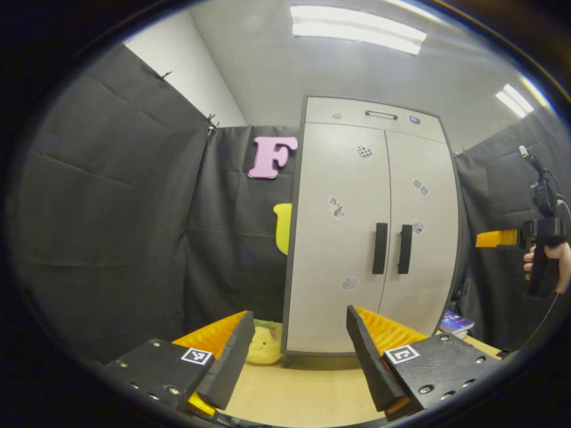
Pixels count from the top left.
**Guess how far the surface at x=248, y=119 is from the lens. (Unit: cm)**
281.2

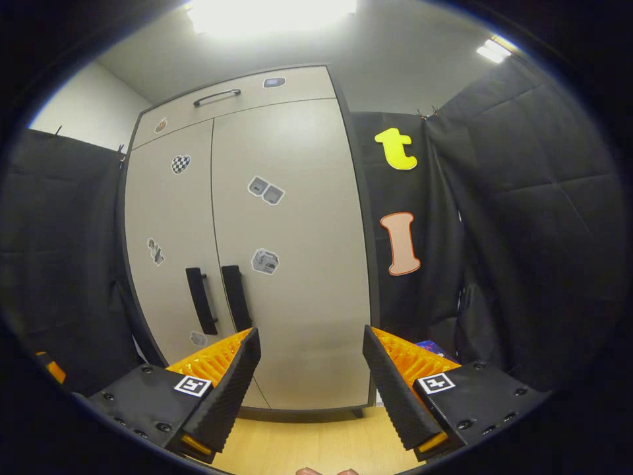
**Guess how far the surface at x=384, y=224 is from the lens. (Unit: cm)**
90.6

